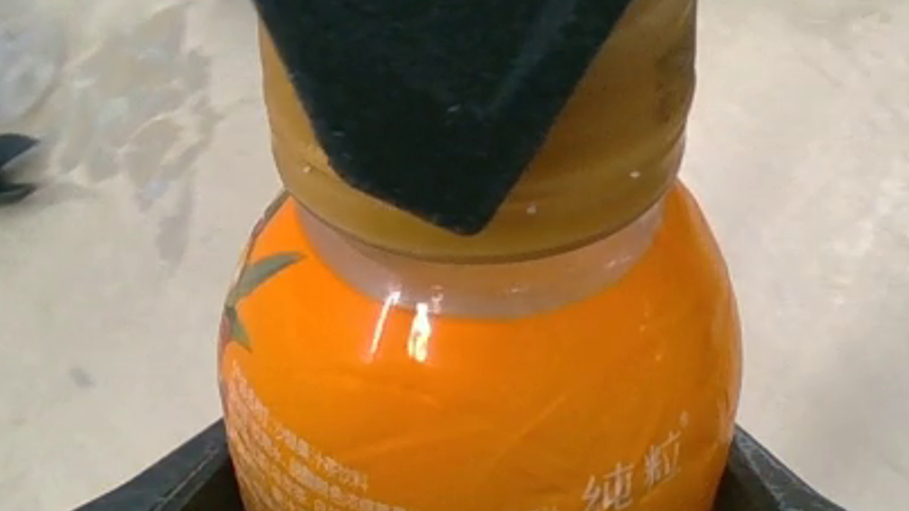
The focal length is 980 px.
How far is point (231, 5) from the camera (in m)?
0.41
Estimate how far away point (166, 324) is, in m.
0.36
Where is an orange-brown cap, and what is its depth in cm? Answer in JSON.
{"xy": [602, 168], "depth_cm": 8.4}
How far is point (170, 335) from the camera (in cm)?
36.1
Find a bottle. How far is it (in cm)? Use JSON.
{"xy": [482, 378], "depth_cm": 9.4}
